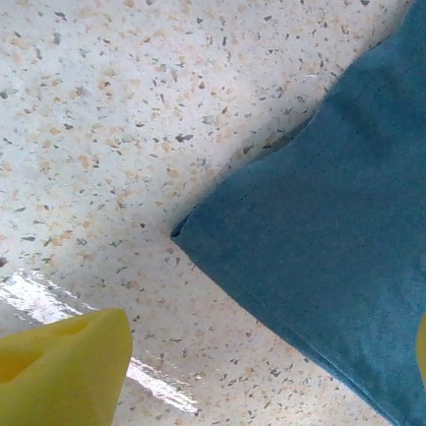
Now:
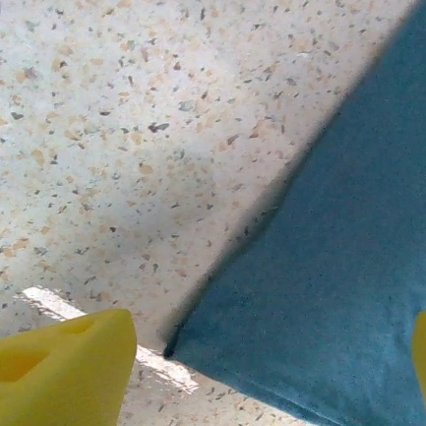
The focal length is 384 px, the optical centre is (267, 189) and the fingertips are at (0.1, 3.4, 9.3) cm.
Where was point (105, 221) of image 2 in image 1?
[136, 218]
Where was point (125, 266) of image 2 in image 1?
[152, 258]
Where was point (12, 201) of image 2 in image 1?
[61, 198]
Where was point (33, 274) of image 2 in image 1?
[75, 262]
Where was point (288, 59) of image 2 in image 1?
[298, 79]
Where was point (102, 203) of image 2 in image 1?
[134, 202]
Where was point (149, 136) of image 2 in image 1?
[176, 145]
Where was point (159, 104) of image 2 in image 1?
[186, 118]
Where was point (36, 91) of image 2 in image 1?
[85, 106]
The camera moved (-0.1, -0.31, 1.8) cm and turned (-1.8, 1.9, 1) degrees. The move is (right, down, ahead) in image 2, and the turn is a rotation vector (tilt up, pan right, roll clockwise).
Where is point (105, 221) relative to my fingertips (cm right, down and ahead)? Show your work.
In image 1: (136, 218)
Lens distortion: small
Corrected for the turn = (136, 218) rotated by (1.8, -1.9, -1) degrees = (122, 209)
Disparity in x = 122 - 105 = 17 px
Pixels from centre = 122 - 267 = -145 px
Depth = (focal length · move right - pixels from centre · move ahead) / disparity = (384 · (-0.1) - (-145) · 1.8) / 17 = (-38.4 - (-261)) / 17 = 222.6 / 17 = 13.1 cm
Right of the camera = (x - centre x) · depth / focal length = (105 - 267) · 13.1 / 384 = -5.5 cm
Down from the camera = (y - centre y) · depth / focal length = (221 - 189) · 13.1 / 384 = 1.1 cm
Offset = (right, down, depth) - fingertips = (-5.5, 1.1, 13.1) - (0.1, 3.4, 9.3) = (-5.6, -2.3, 3.8) cm
Would closing now pinch that exact spot? no
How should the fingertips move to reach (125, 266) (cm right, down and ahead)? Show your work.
In image 1: (152, 258)
Lens distortion: small
Corrected for the turn = (152, 258) rotated by (1.8, -1.9, -1) degrees = (140, 248)
Disparity in y = 248 - 266 = -18 px
Pixels from centre = 248 - 189 = 59 px
Depth = (focal length · move down - pixels from centre · move ahead) / disparity = (384 · (-0.31) - 59 · 1.8) / (-18) = (-119.04 - 106.2) / (-18) = -225.24 / (-18) = 12.5 cm
Right of the camera = (x - centre x) · depth / focal length = (125 - 267) · 12.5 / 384 = -4.6 cm
Down from the camera = (y - centre y) · depth / focal length = (266 - 189) · 12.5 / 384 = 2.5 cm
Offset = (right, down, depth) - fingertips = (-4.6, 2.5, 12.5) - (0.1, 3.4, 9.3) = (-4.7, -0.9, 3.2) cm
Would closing now pinch that exact spot? no
